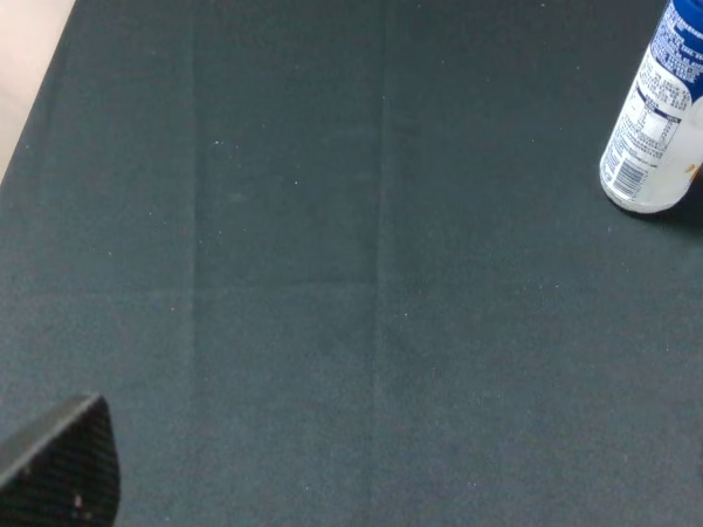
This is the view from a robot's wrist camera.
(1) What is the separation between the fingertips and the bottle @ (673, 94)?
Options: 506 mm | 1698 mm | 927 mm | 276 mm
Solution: 276 mm
